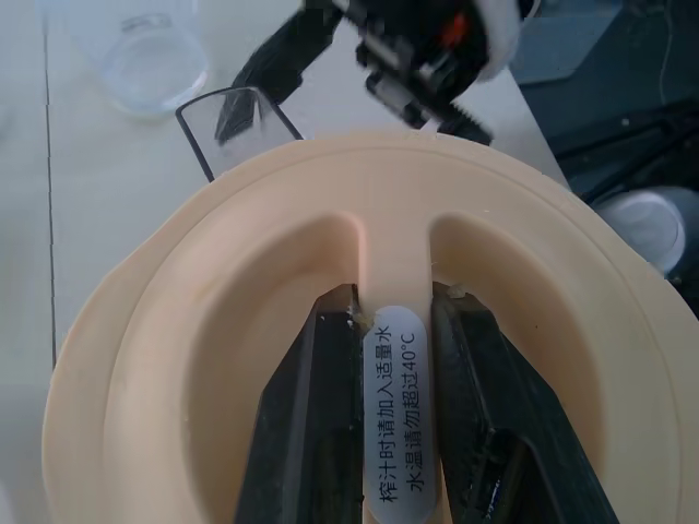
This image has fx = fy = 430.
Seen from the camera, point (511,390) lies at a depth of 62 mm.
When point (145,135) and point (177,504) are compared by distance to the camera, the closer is point (177,504).
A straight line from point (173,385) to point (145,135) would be 313 mm long.
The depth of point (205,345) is 93 mm.
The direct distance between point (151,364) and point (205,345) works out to 11 mm.
